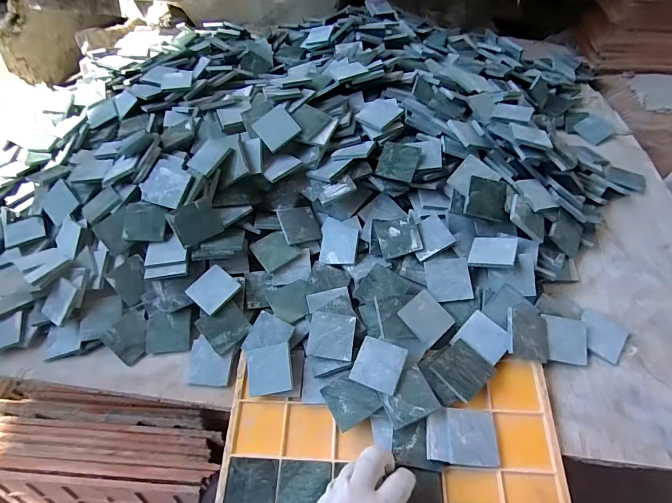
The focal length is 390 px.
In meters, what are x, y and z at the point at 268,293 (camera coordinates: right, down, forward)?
(-0.083, 0.052, 0.487)

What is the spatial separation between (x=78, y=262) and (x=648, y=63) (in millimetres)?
1120

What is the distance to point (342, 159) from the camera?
51.2 centimetres

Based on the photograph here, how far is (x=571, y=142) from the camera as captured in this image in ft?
2.15

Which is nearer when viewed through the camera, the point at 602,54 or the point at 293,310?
the point at 293,310

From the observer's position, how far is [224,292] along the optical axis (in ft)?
1.54

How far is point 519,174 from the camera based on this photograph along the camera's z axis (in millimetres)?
532

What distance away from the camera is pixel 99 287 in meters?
0.48

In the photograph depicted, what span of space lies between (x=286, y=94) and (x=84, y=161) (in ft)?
1.00

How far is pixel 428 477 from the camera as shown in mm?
368

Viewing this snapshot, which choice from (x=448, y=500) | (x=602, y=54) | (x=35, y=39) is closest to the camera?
(x=448, y=500)

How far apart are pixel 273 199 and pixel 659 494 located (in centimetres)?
90.1

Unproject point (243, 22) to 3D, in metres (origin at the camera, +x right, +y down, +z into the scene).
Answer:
(-0.240, -0.592, 1.018)

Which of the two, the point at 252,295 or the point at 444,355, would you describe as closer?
the point at 444,355

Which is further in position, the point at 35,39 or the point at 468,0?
the point at 35,39

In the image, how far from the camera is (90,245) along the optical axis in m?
0.50

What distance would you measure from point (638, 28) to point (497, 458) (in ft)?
2.92

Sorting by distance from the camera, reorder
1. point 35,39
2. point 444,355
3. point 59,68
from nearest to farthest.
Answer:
1. point 444,355
2. point 35,39
3. point 59,68

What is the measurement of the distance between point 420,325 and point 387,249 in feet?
0.35

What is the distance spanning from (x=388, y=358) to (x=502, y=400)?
0.406 ft

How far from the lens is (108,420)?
0.55 m

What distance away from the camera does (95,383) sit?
1.469 ft

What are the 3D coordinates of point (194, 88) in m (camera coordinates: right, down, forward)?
(-0.233, -0.268, 0.648)
